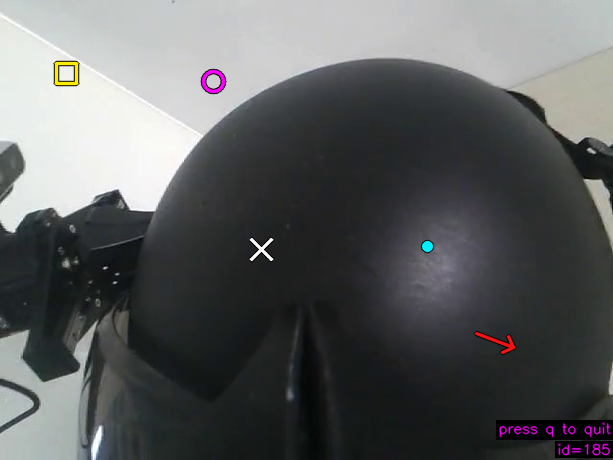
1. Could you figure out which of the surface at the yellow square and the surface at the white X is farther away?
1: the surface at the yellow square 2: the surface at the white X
1
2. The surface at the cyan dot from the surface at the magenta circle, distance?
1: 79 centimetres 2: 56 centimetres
1
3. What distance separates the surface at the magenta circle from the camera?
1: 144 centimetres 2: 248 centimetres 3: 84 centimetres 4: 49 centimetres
3
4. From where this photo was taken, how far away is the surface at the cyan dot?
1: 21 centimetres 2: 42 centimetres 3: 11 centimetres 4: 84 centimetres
3
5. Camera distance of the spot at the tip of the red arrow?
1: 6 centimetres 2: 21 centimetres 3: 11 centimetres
3
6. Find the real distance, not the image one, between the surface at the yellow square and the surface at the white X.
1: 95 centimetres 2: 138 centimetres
1
